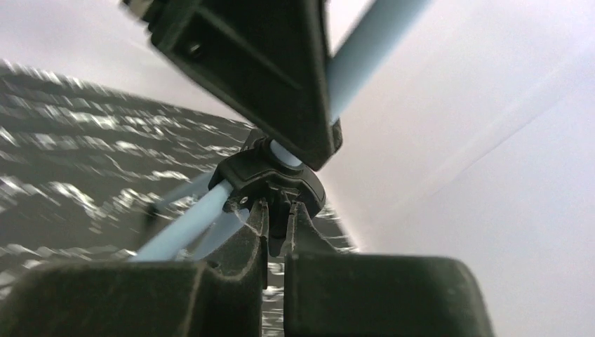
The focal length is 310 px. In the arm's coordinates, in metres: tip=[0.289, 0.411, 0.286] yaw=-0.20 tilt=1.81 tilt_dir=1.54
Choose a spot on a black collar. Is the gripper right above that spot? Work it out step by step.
Black collar: at (270, 175)
Going straight down, the gripper lands at: (282, 207)
Gap right in the picture ~ -0.013 m
Gap up in the picture ~ 0.004 m
Picture right, in the arm's axes = (cos(yaw), sin(yaw)) = (cos(-0.20), sin(-0.20)) = (0.980, -0.199)
Picture up, in the arm's axes = (-sin(yaw), cos(yaw)) = (0.199, 0.980)
Move = gap right * picture right + gap up * picture up = -0.013 * (0.980, -0.199) + 0.004 * (0.199, 0.980) = (-0.012, 0.007) m
New position = tip + move = (0.289, 0.411) + (-0.012, 0.007) = (0.277, 0.418) m
Distance to move = sqrt((-0.012)**2 + 0.007**2) = 0.014 m
Lined up (within 0.02 m)? 0.014 < 0.02, so yes
